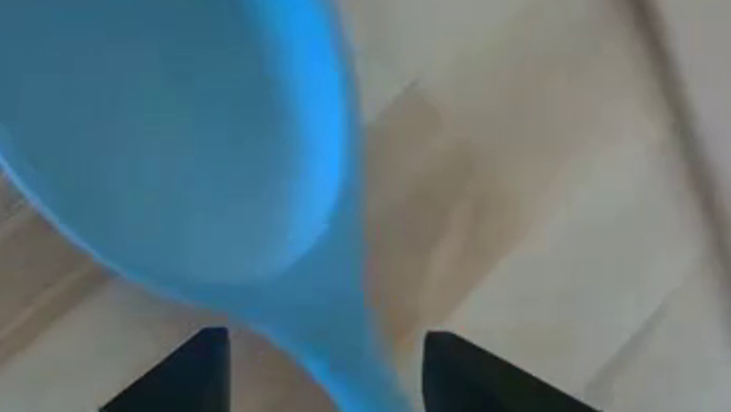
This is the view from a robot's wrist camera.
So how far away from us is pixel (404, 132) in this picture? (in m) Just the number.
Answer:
0.143
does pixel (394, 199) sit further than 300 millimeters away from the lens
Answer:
no
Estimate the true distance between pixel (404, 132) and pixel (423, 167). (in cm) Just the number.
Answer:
0.9
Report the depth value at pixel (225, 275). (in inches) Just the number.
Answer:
4.4
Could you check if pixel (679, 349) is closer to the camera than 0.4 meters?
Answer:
yes
